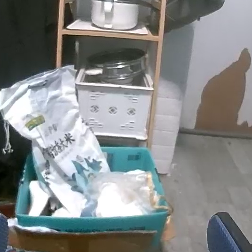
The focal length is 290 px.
distance from camera to the point at (107, 29) (m): 0.82
depth of the point at (188, 105) (m): 1.75
viewer distance to the point at (210, 96) (m): 1.72
point-to-point distance the point at (107, 29)–the point at (36, 42) (m): 0.21
